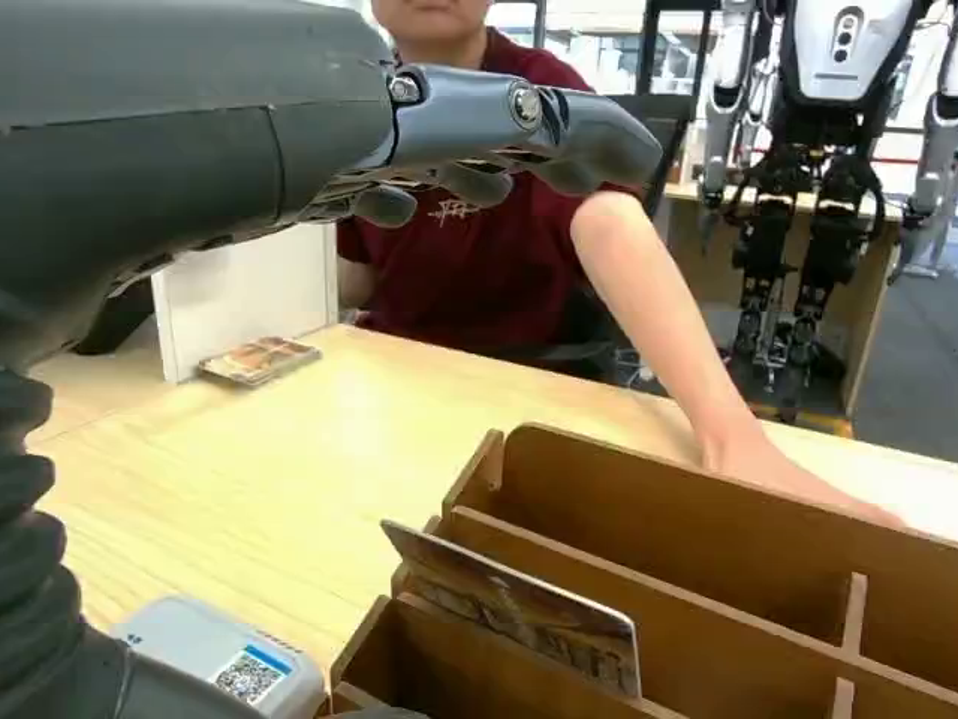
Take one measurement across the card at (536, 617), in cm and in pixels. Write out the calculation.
Actual span ≈ 5.2 cm
Endpoints: (401, 559), (638, 662)
Span in the image = √((638 - 401)² + (662 - 559)²) = 258 px
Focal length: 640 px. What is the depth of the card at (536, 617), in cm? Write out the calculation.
Depth = focal length · actual span / span in the image = 640 · 5.2 / 258 = 12.9 cm
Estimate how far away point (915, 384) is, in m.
2.199
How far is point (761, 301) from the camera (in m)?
1.861
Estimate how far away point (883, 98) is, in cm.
150.7
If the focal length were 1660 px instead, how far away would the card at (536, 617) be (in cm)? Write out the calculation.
Depth = focal length · actual span / span in the image = 1660 · 5.2 / 258 = 33.5 cm
